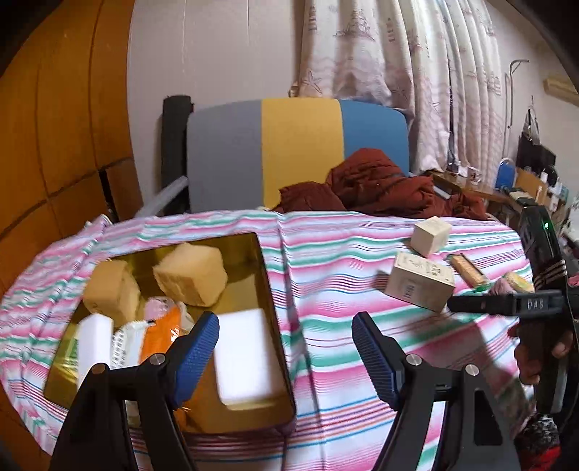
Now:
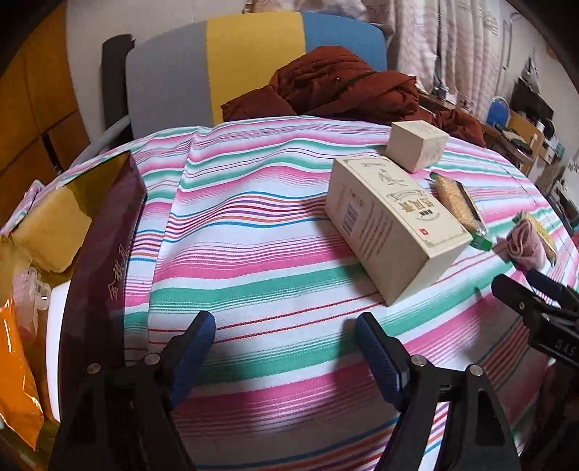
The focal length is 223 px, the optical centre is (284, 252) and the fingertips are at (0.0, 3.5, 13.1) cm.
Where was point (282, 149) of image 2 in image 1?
[347, 244]
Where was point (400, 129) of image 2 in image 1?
[419, 228]
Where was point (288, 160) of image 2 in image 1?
[354, 253]
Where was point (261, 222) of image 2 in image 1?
[349, 291]
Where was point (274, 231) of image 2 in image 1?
[357, 296]
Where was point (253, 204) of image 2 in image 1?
[341, 280]
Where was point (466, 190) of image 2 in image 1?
[470, 261]
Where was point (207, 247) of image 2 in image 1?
[324, 302]
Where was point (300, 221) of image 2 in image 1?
[368, 291]
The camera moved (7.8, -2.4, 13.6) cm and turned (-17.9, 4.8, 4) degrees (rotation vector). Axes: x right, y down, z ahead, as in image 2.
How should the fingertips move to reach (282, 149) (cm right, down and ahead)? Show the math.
Same point in image 1: (347, 244)
Lens distortion: too large to triangulate
Depth ≈ 23.3 cm
Right of the camera ≈ -0.3 cm
Down from the camera ≈ -11.7 cm
Offset = (right, down, depth) − fingertips = (-0.3, -11.7, 23.3) − (0.0, 3.5, 13.1) = (-0.3, -15.2, 10.2) cm
Between the fingers? no
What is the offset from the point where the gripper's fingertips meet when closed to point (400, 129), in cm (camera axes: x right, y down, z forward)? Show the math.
Same point in image 1: (419, 228)
Lens distortion: too large to triangulate
Depth ≈ 21.5 cm
Right of the camera ≈ 14.2 cm
Down from the camera ≈ -15.2 cm
Offset = (right, down, depth) − fingertips = (14.2, -15.2, 21.5) − (0.0, 3.5, 13.1) = (14.2, -18.7, 8.4) cm
Between the fingers? no
